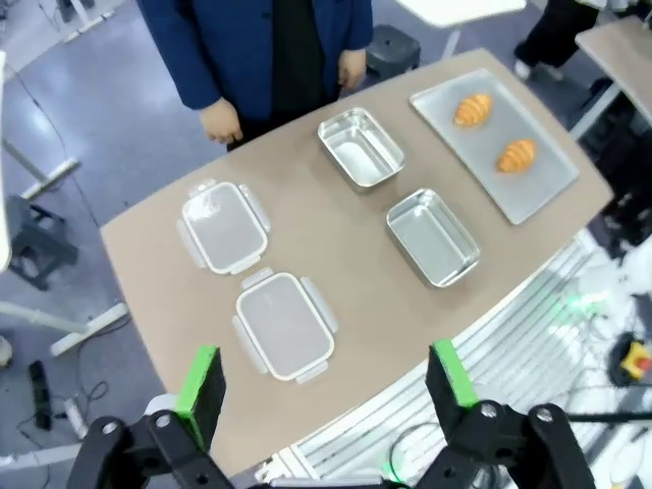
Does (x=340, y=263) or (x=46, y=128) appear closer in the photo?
(x=340, y=263)

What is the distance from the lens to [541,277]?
87.6 centimetres

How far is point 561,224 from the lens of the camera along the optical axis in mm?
777

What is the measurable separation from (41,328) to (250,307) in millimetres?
1605

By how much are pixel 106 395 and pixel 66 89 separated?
83.54 inches

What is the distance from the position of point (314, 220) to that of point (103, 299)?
1.37 meters

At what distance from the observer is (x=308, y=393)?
2.099ft

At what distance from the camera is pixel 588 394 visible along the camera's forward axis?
77.1cm

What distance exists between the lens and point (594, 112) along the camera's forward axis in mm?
1467

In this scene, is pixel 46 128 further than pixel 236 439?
Yes

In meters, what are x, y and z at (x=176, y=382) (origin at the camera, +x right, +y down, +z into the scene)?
(-0.284, 0.253, 0.636)

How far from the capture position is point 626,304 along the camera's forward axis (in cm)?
73.9

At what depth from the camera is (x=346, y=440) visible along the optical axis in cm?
73.7

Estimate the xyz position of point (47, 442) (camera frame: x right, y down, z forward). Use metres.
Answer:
(-1.417, 0.980, 1.304)

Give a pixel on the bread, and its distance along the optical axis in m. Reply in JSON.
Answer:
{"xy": [472, 109], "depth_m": 0.827}

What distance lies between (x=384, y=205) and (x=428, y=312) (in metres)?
0.24

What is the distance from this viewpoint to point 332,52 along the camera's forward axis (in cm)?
82.3
